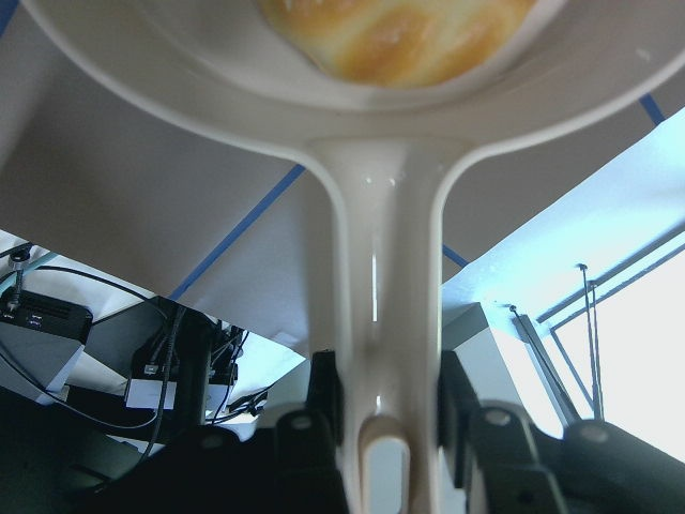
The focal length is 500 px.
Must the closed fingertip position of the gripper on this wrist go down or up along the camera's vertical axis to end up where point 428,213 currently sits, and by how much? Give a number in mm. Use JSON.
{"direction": "up", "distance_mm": 50}

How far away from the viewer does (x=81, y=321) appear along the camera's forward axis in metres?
0.62

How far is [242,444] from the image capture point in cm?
10.7

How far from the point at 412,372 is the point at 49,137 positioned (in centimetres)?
38.7

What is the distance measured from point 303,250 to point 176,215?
130mm

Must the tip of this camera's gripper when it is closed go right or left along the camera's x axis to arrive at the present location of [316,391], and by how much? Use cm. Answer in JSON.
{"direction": "left", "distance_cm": 2.0}

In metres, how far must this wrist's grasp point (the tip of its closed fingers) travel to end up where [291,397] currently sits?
0.70

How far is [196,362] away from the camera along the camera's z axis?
2.112 feet

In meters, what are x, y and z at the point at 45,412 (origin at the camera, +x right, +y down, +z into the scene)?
(-0.319, 0.164, 0.521)

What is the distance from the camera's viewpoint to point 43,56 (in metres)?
0.36

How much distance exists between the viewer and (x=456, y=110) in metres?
0.17

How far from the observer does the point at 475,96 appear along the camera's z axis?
185 millimetres

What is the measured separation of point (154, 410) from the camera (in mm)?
716

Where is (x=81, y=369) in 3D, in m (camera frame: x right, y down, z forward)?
(-0.385, 0.163, 0.713)

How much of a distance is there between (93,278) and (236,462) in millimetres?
542

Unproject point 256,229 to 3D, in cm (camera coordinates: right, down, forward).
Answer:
(-9.4, -2.6, 49.5)

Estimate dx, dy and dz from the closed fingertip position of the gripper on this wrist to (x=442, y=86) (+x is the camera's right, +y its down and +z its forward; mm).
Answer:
(22, -101, 25)

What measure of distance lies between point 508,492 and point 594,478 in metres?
0.03

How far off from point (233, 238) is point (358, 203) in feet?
1.23

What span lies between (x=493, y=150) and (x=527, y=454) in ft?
0.27

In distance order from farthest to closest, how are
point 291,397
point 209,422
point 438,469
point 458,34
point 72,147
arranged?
1. point 291,397
2. point 209,422
3. point 72,147
4. point 458,34
5. point 438,469

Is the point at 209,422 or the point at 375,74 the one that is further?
the point at 209,422

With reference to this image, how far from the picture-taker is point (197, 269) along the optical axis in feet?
1.71

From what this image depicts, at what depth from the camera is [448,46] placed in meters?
0.18

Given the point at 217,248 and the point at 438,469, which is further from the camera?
the point at 217,248

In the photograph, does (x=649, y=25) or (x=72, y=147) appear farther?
(x=72, y=147)

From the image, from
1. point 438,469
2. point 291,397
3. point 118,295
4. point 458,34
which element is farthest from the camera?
point 291,397
